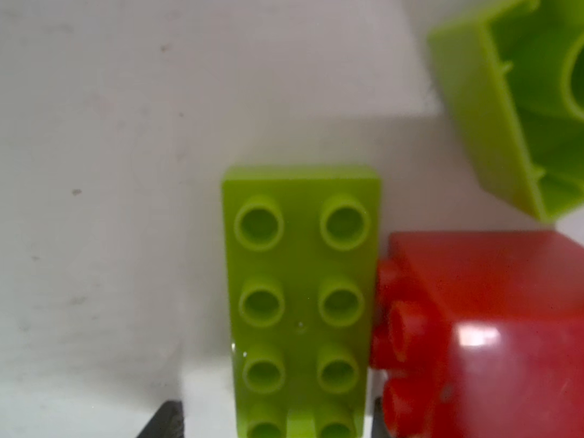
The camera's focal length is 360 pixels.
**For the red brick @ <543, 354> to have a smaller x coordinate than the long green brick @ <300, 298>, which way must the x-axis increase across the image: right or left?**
left

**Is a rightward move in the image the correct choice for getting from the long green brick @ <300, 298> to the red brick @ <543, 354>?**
yes

